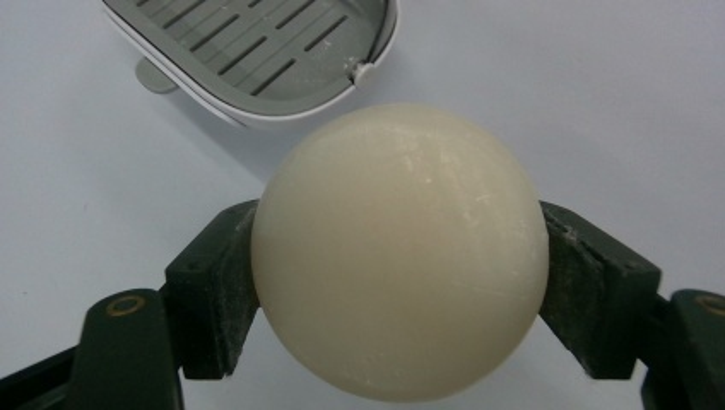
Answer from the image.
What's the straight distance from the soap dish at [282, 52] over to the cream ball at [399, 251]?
0.114 meters.
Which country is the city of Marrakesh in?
Morocco
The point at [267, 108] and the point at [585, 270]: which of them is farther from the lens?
The point at [267, 108].
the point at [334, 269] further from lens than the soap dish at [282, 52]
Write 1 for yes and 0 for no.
0
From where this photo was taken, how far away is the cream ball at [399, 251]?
0.075 meters.
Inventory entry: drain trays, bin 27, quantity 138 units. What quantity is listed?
The listed quantity is 138 units.
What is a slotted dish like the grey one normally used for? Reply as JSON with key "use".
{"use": "holding a bar of soap while water drains off"}
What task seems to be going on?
A gripper is holding a round object above a white surface, seemingly to pick it up or place it.
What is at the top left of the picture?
It is a grey and white dish with a slotted insert.
